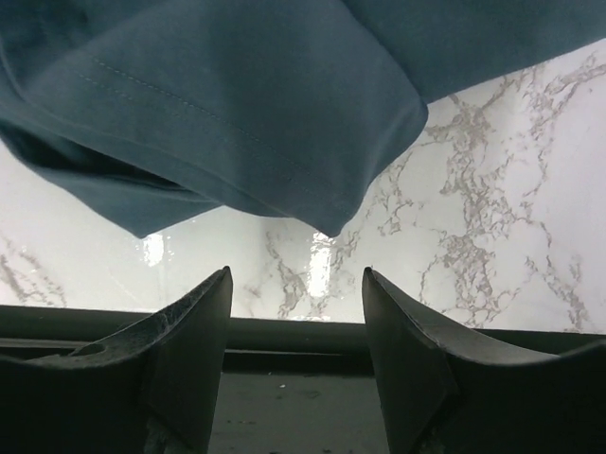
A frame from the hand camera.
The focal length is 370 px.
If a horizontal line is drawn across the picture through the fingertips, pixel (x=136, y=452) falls below it.
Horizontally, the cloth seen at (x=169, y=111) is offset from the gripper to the left.
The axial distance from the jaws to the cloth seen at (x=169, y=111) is 3 cm.
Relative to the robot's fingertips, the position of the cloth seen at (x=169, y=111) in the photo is higher.
